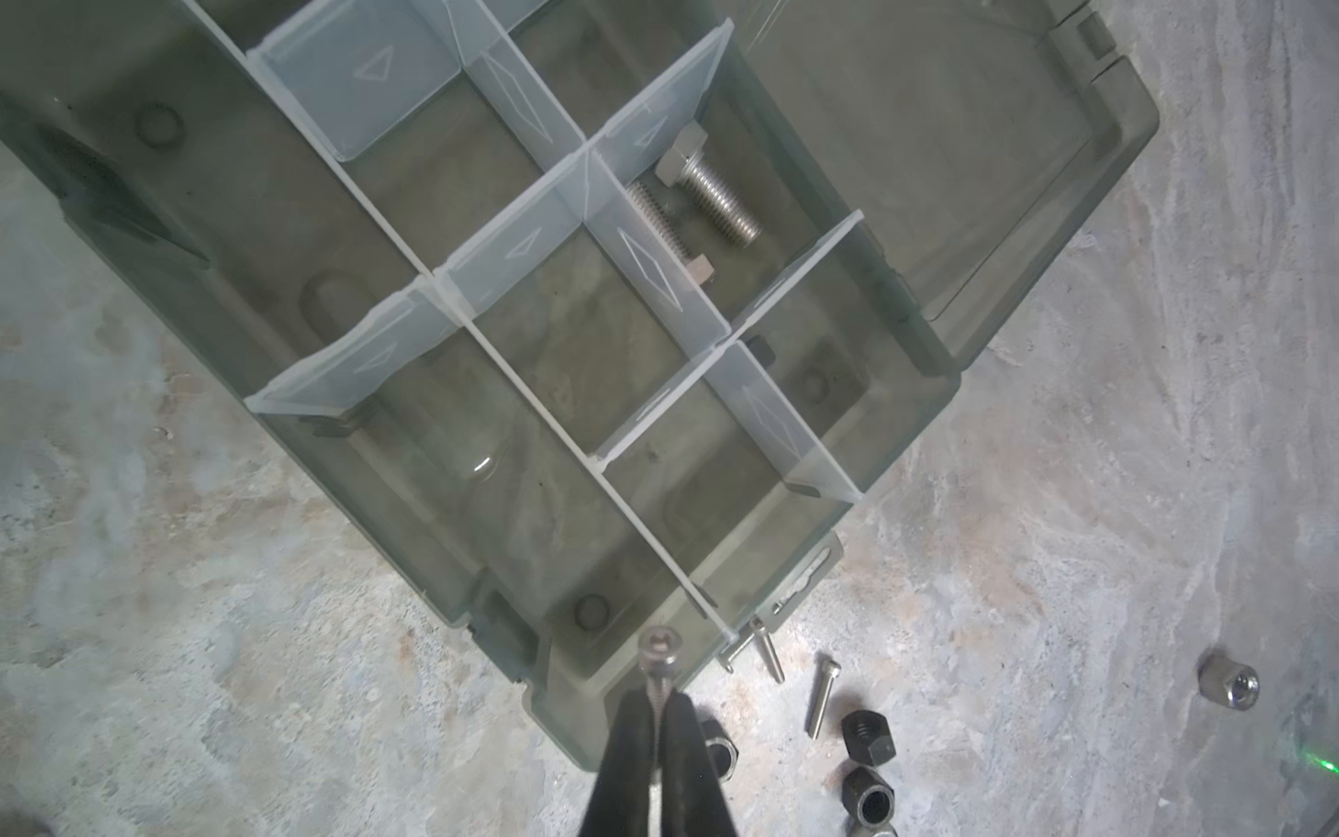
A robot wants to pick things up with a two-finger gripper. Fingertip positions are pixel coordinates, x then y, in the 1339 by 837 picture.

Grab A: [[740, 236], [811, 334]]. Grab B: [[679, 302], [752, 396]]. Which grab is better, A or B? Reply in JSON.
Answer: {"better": "A", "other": "blocked"}

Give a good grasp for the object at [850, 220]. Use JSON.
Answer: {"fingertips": [[755, 264], [791, 314]]}

